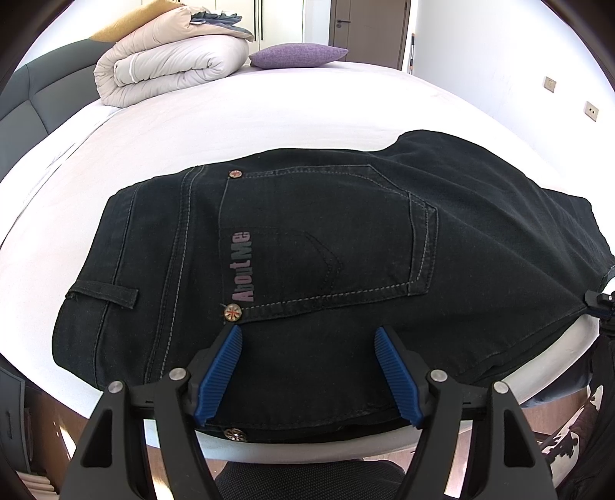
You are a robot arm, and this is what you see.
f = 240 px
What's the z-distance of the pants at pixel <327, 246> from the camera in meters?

0.122

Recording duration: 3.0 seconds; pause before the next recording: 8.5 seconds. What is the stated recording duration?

The stated recording duration is 3.0 seconds.

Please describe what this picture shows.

A black denim garment with light stitching lies across a white bed in front of a black gripper with blue pads, with rolled bedding and a purple cushion behind it.

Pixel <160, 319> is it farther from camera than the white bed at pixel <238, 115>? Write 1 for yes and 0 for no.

0

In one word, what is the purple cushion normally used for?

Resting

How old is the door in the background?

The age of the door cannot be determined from the photo.

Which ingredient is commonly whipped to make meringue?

Egg whites

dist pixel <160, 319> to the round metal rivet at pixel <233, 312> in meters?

0.048

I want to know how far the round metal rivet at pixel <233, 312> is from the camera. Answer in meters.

0.117

